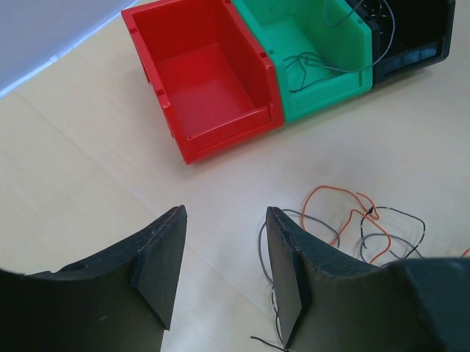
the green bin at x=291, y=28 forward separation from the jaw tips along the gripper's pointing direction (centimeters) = 34.8
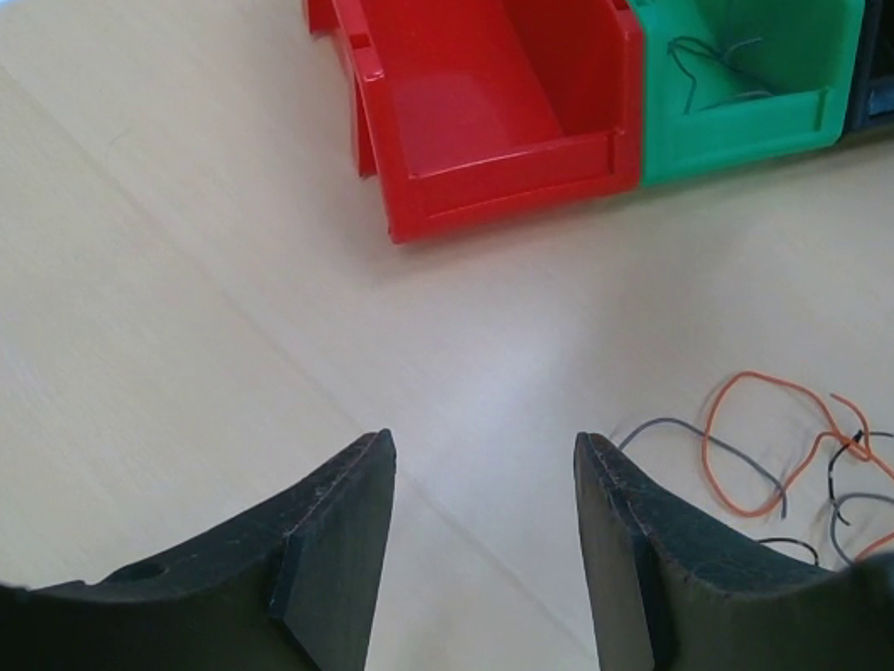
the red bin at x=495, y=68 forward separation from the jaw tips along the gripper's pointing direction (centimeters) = 26.5
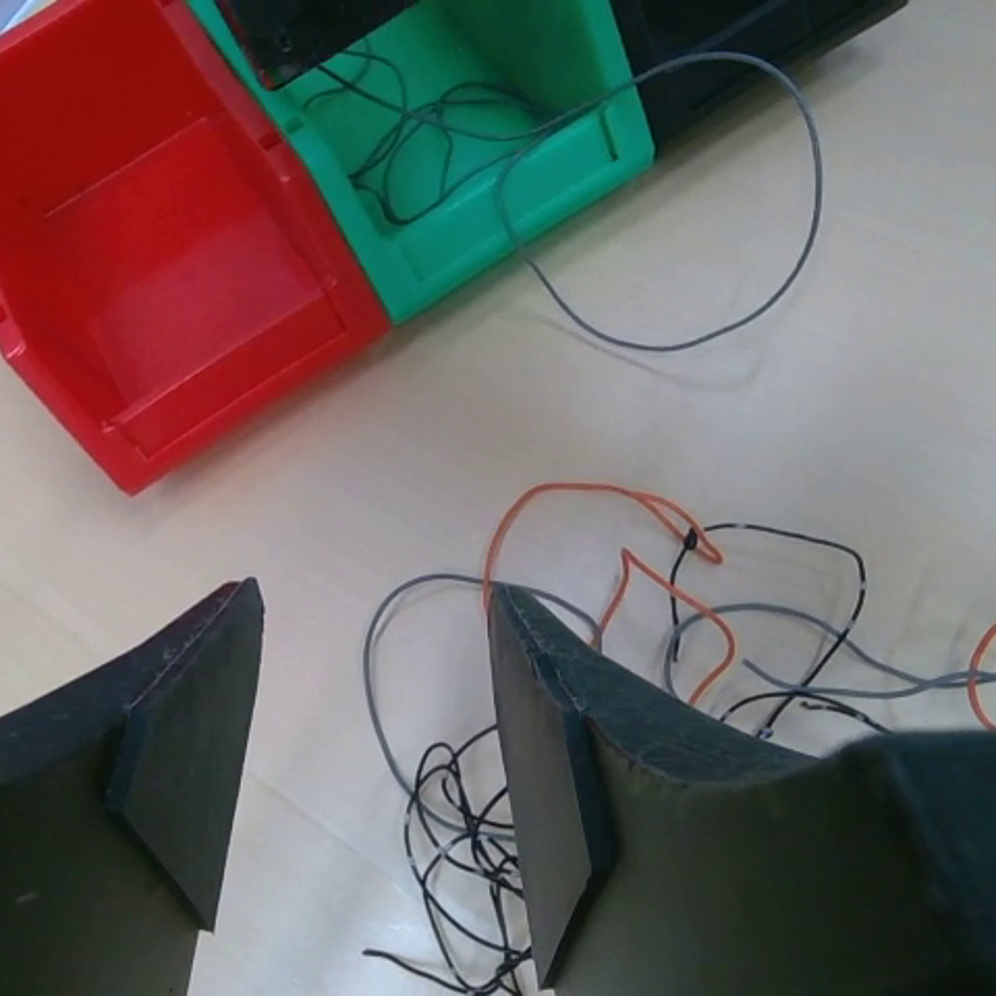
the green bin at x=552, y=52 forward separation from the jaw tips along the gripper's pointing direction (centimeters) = 25.6
